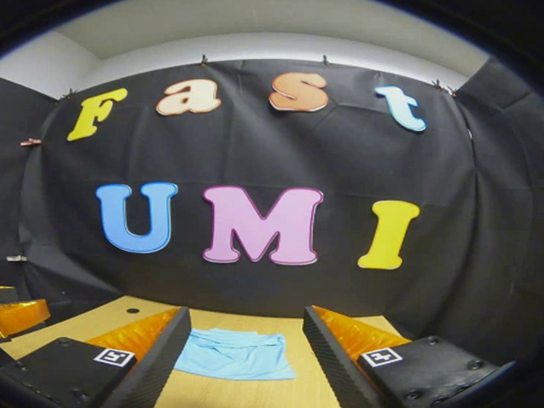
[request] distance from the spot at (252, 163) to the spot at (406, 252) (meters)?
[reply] Roughly 0.673 meters
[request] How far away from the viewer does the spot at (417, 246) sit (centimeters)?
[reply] Roughly 69.7 centimeters
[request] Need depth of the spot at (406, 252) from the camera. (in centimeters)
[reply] Roughly 70.0 centimeters
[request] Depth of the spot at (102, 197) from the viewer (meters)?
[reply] Roughly 0.615 meters
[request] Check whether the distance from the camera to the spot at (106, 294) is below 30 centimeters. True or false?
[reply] False
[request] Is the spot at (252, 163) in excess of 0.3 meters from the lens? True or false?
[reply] True
